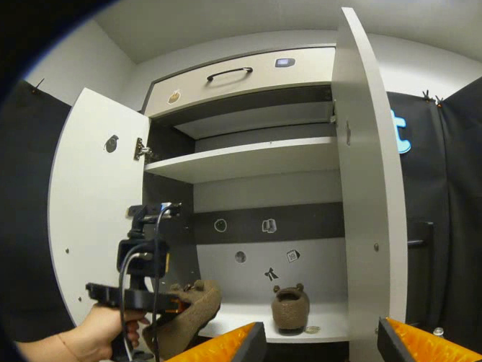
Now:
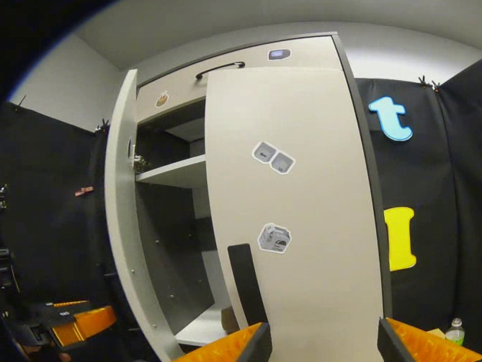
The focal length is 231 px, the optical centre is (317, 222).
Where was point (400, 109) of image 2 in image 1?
[401, 123]
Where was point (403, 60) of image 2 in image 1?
[409, 74]
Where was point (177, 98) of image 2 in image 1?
[188, 97]
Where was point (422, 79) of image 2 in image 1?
[426, 94]
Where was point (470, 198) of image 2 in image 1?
[463, 213]
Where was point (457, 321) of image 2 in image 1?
[438, 330]
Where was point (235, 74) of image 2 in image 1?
[243, 79]
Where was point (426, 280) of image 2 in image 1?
[415, 294]
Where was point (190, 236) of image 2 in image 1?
[187, 229]
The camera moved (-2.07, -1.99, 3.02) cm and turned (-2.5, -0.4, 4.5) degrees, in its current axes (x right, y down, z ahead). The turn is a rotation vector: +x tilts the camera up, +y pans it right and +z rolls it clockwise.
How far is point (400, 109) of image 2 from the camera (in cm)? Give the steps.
Same point in image 1: (401, 123)
Lens distortion: too large to triangulate
Depth by eye ≈ 101.5 cm
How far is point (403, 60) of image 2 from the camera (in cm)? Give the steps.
Same point in image 1: (409, 74)
Lens distortion: too large to triangulate
Depth by eye ≈ 104.1 cm
